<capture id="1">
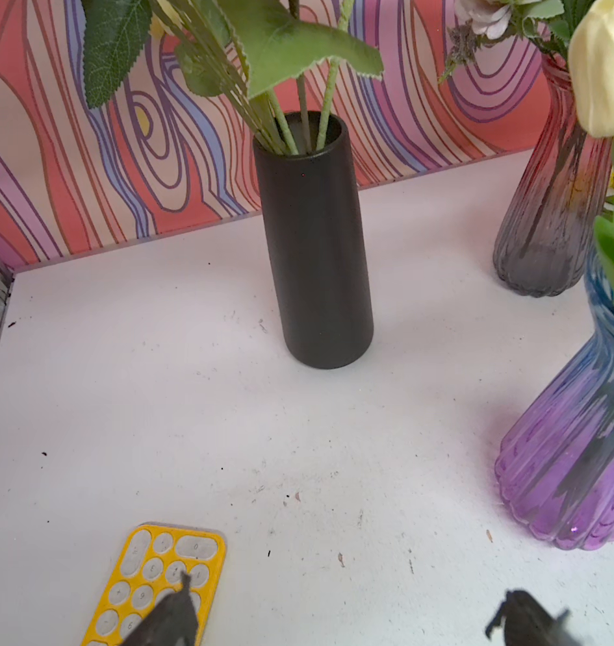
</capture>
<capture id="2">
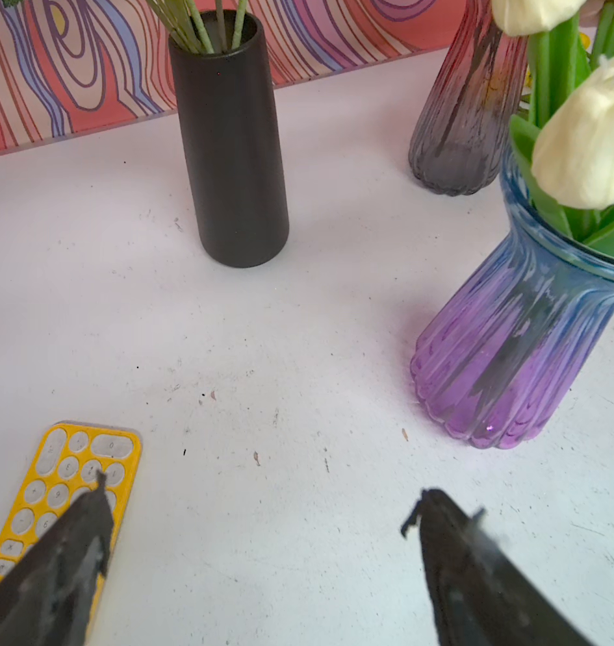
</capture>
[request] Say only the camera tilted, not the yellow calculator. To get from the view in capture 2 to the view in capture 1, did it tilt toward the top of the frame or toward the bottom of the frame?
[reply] toward the top of the frame
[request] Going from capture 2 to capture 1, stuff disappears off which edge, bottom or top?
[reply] bottom
